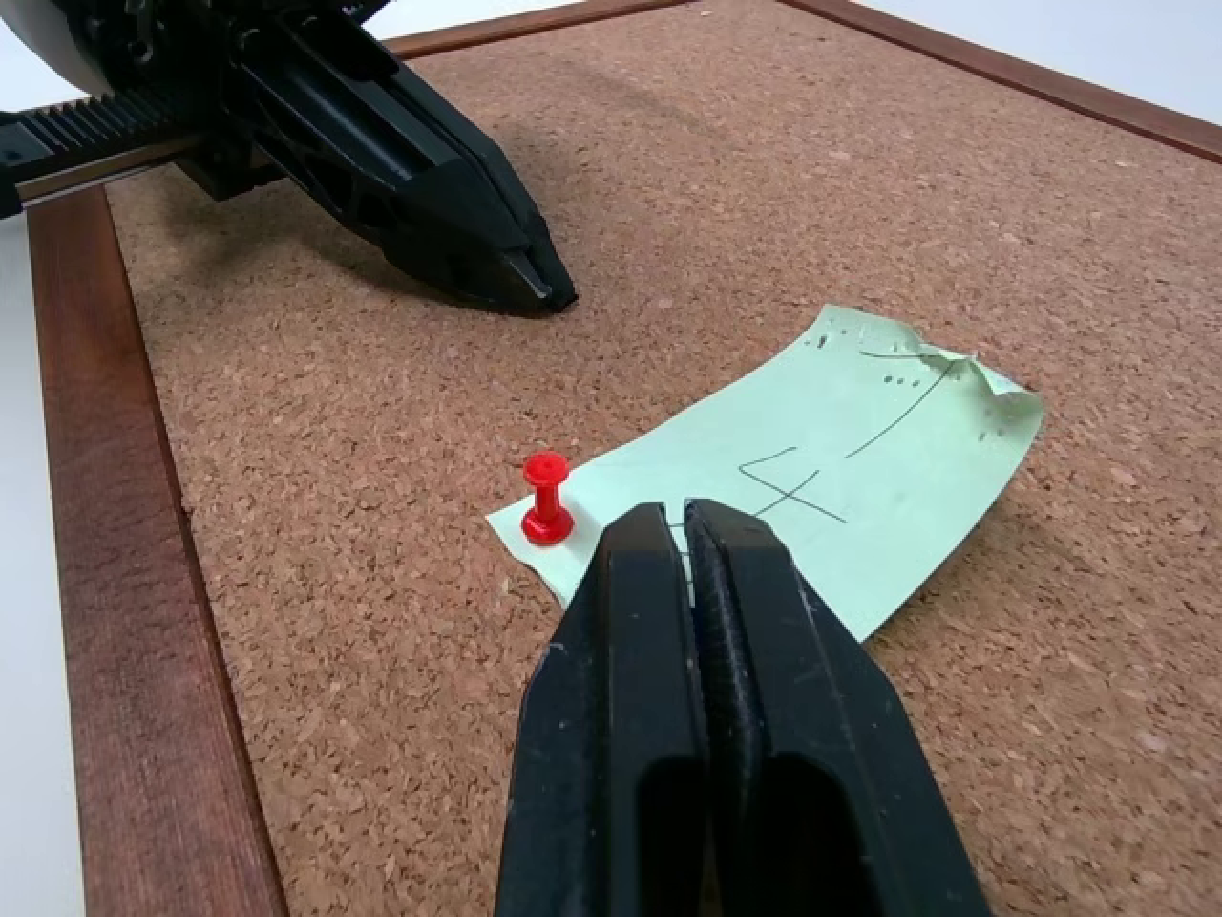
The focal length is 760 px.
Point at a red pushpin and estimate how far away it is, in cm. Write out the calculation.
Position in the image: (545, 524)
Edge pixels: (547, 451), (547, 545)
Apparent size = 545 − 451 = 94 px
Real size ≈ 1.5 cm
Depth = focal length × real size / apparent size = 760 × 1.5 / 94 = 12.1 cm
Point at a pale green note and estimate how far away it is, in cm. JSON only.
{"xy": [871, 440], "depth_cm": 12.2}
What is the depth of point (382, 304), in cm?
15.9
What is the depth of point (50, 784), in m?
0.092
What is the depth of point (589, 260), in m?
0.169
